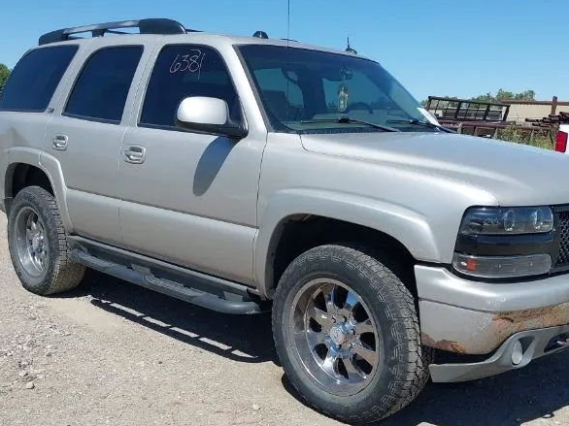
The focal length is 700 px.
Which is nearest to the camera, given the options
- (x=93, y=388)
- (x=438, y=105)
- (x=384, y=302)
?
(x=384, y=302)

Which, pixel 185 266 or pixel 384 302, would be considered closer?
pixel 384 302

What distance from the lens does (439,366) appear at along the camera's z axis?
3289mm

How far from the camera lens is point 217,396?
3933 mm

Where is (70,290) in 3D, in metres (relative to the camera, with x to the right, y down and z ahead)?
(-1.75, 0.64, 5.83)

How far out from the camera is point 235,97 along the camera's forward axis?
4170mm

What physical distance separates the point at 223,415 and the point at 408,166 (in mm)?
1622

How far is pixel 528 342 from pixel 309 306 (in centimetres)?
115

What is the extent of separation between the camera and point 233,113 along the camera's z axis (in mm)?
4141

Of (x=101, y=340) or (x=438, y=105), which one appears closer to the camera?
(x=101, y=340)

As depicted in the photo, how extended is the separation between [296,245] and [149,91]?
155cm

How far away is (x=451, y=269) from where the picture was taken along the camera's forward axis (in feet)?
10.3

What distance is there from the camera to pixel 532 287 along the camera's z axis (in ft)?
10.2

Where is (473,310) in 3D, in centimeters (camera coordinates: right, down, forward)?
(83, 42, 303)

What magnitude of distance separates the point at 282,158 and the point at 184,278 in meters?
1.16

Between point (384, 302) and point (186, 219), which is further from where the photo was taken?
point (186, 219)

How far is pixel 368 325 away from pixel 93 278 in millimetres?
3395

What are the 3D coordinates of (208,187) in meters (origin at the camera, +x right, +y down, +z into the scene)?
(-0.44, -0.15, 4.13)

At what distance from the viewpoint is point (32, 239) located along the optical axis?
19.5 ft

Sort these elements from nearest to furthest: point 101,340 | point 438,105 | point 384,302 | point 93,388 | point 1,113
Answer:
point 384,302, point 93,388, point 101,340, point 1,113, point 438,105

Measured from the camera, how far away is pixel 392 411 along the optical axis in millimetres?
3416

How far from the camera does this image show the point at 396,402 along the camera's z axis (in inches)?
132

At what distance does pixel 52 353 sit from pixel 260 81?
217cm
